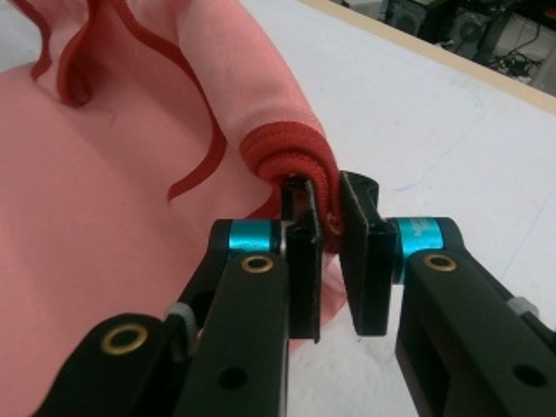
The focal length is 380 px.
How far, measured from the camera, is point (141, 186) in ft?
0.730

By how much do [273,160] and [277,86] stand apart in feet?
0.105

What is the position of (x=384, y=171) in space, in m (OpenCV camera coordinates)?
(0.073, -0.026, 0.257)

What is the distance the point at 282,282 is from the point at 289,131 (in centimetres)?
6.1

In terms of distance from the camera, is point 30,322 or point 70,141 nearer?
point 30,322

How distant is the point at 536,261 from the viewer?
0.215m

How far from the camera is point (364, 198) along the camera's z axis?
0.318 ft

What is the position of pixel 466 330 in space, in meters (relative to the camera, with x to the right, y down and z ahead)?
(0.028, 0.018, 0.055)

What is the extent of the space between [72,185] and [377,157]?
19.8cm

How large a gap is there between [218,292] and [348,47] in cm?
36.2

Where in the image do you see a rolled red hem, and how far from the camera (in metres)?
(291, 157), 0.116 metres

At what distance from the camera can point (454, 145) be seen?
0.283 m

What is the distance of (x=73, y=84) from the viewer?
0.883ft

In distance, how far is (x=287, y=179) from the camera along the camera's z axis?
114 mm

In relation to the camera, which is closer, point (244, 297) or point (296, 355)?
point (244, 297)

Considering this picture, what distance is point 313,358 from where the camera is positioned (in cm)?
17.0

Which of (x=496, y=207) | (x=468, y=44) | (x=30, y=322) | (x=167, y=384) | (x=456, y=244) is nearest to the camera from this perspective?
(x=167, y=384)

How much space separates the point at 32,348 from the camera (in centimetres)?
16.1
